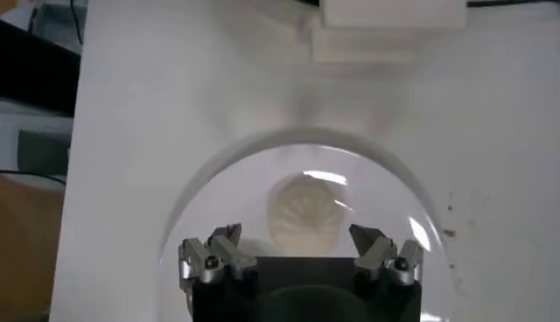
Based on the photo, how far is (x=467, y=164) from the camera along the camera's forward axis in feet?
1.15

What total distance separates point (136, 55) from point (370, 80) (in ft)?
0.92

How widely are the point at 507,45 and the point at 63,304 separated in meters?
0.61

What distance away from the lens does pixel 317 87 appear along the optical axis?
13.59 inches

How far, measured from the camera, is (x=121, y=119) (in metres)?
0.33

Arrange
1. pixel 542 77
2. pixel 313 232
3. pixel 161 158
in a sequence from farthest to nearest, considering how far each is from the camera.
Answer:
pixel 542 77, pixel 161 158, pixel 313 232

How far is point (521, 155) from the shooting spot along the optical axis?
1.162 ft

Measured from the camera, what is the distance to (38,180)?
79.5 cm

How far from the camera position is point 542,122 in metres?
0.36

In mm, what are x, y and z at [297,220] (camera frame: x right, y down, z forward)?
(14, 58, 287)

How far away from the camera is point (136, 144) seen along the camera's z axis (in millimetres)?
326

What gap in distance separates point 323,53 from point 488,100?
0.27 metres

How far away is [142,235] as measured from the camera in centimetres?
31.9

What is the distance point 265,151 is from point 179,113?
0.11m

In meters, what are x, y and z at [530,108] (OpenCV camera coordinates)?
(0.313, -0.067, 0.359)

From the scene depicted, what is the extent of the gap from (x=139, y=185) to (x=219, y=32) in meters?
0.20

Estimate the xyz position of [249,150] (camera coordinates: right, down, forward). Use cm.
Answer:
(-3.9, -1.4, 33.4)

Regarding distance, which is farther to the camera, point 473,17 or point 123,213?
point 473,17

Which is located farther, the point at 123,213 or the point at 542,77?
the point at 542,77

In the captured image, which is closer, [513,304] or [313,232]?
[313,232]

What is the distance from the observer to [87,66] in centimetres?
33.0

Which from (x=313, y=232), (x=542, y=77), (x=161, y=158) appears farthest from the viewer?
(x=542, y=77)

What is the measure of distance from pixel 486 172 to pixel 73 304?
1.641 ft
